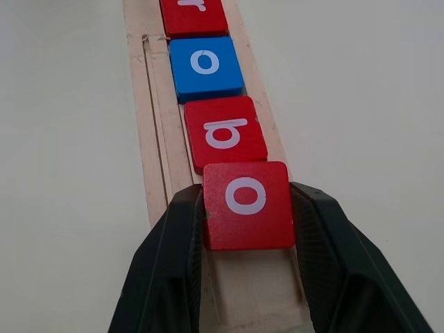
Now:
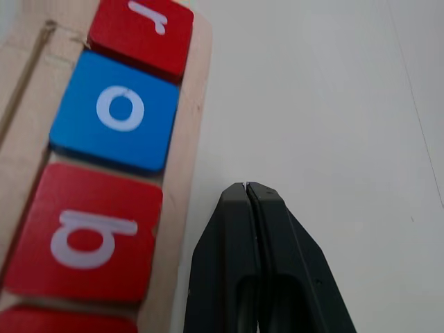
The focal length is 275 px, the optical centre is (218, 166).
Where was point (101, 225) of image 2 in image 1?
[226, 125]
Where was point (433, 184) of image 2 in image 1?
out of view
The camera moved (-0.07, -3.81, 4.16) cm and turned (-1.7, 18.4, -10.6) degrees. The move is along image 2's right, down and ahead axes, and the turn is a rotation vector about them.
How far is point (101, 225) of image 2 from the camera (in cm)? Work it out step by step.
In image 1: (226, 125)
Lens distortion: small
Without the rotation = (226, 125) rotated by (1.7, -18.4, 10.6) degrees = (144, 109)
Disparity in y = 109 − 225 = -116 px
Pixels from centre = 109 − 166 = -57 px
Depth = (focal length × move down − pixels from centre × move ahead) ÷ disparity = (275 × (-3.81) − (-57) × 4.16) ÷ (-116) = (-1047.75 − (-237.12)) ÷ (-116) = -810.63 ÷ (-116) = 7.0 cm
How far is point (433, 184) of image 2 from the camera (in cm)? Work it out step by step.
In image 1: out of view, so can't triangulate
Estimated depth ≈ 19.2 cm
